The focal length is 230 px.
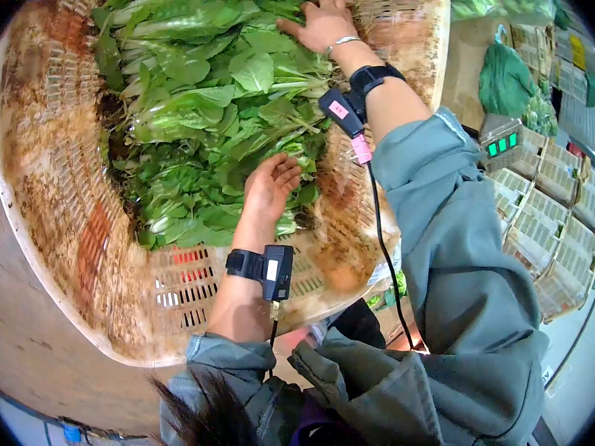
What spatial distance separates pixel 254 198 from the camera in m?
0.313

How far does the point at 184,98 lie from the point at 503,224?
1.444 m

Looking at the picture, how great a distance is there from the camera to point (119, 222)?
1.092 feet

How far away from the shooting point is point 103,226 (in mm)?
263

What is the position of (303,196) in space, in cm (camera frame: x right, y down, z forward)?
(1.4, -5.9, 51.3)

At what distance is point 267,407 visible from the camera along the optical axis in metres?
0.171

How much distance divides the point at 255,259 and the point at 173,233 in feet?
0.837

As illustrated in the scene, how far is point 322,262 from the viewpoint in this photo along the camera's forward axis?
45.8cm

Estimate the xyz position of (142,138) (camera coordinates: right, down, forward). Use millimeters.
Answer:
(-261, -143, 301)

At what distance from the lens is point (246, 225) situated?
0.309 m

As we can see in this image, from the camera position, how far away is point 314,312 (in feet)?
1.209

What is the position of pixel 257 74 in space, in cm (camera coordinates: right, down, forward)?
(-5.7, -21.1, 27.2)

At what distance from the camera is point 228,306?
0.266 m

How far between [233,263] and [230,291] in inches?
1.50

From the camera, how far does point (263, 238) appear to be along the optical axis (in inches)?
12.19
